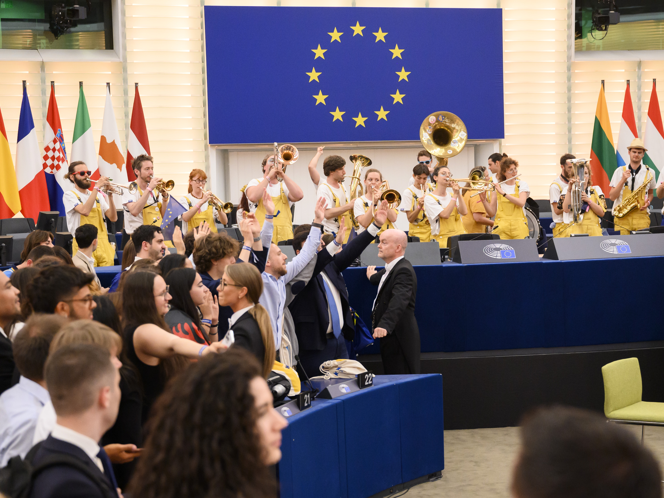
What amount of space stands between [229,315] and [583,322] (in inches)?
130

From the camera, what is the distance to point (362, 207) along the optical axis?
25.1 feet

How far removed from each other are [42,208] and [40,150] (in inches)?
92.9

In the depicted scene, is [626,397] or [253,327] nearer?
[253,327]

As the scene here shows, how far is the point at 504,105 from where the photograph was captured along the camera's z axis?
13.6m

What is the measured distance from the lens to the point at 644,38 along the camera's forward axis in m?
13.9

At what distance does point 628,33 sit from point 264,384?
14447mm

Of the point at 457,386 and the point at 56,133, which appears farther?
the point at 56,133

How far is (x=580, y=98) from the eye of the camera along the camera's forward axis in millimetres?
13788

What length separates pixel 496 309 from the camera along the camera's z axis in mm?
6102

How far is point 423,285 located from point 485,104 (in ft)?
24.8

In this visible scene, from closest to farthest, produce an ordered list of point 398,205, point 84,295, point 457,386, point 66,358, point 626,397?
point 66,358 < point 84,295 < point 626,397 < point 457,386 < point 398,205

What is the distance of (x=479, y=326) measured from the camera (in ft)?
19.9

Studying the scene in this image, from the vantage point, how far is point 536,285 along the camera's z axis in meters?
6.14

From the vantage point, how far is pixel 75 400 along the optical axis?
1.85 meters

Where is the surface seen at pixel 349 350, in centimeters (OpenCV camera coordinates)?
(13, 80, 558)

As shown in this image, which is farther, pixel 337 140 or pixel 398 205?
pixel 337 140

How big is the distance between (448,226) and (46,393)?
242 inches

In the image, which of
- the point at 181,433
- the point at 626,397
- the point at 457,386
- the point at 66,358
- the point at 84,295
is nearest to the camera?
the point at 181,433

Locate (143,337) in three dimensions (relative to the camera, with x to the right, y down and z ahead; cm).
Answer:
(-75, 35, 284)

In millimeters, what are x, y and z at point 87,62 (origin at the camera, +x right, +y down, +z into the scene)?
(-4300, -3280, 12490)

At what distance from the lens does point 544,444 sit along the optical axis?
3.86 ft

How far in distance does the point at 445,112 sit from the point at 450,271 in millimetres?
3856
